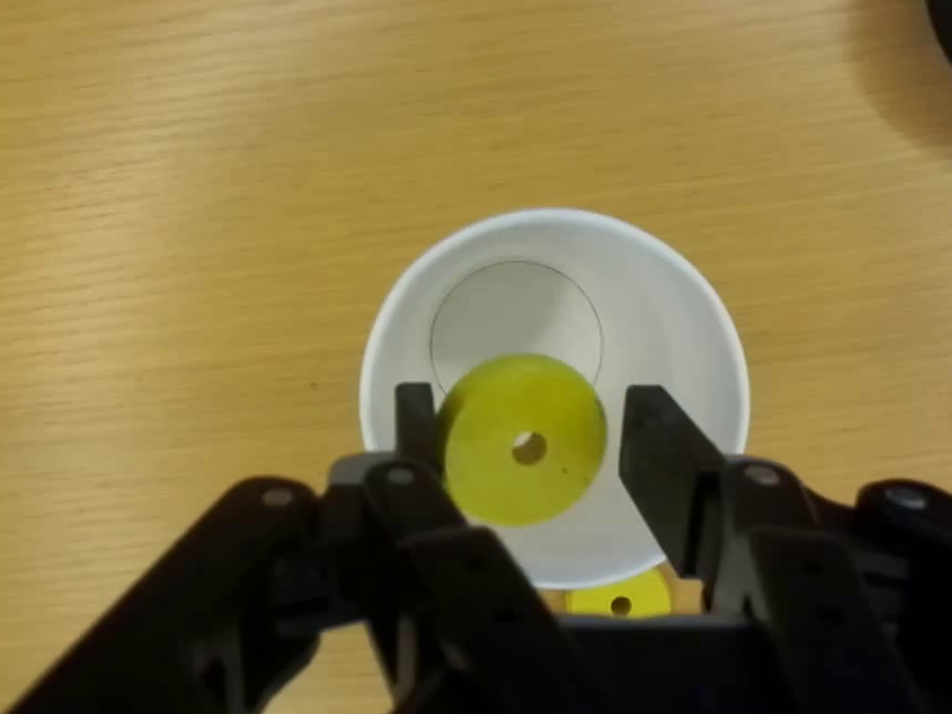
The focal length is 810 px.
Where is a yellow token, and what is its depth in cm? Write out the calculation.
Pixel: (513, 493)
Endpoints: (520, 526), (525, 354)
Apparent span = sqrt((525 - 520)^2 + (526 - 354)^2) = 172 px
Actual span ≈ 3.9 cm
Depth = focal length * actual span / apparent span = 810 * 3.9 / 172 = 18.4 cm
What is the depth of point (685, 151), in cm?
28.3
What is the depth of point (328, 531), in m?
0.119
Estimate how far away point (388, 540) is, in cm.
11.0
